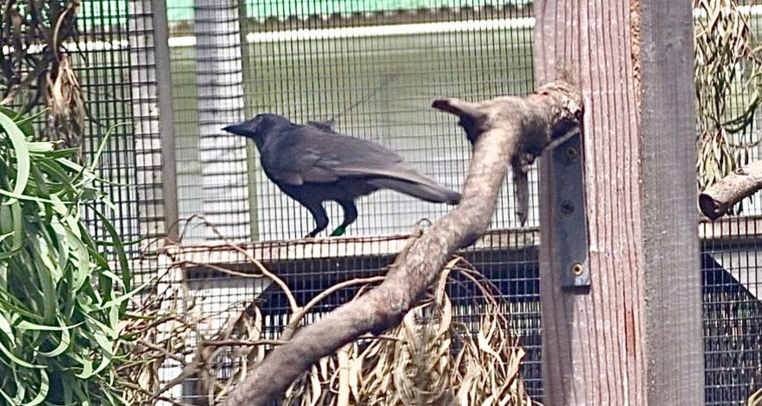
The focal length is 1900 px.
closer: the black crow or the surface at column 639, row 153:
surface at column 639, row 153
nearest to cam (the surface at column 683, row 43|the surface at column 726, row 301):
surface at column 683, row 43
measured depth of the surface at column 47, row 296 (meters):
1.99
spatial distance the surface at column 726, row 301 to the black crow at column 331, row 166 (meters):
0.90
